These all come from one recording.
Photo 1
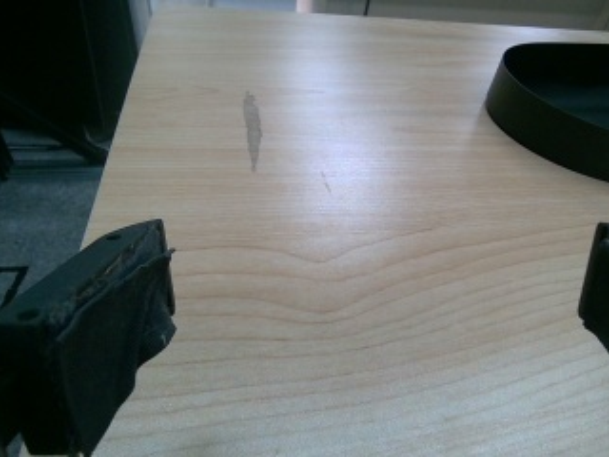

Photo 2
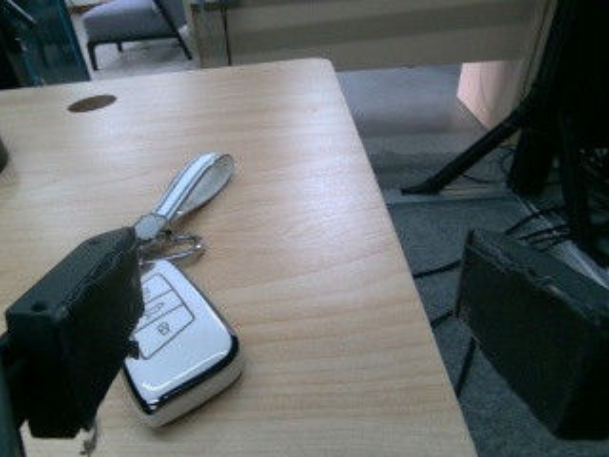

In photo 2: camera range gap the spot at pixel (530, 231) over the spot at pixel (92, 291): 112.8 centimeters
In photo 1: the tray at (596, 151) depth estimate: 22.7 centimeters
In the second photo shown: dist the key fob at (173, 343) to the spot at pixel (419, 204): 126.6 centimeters
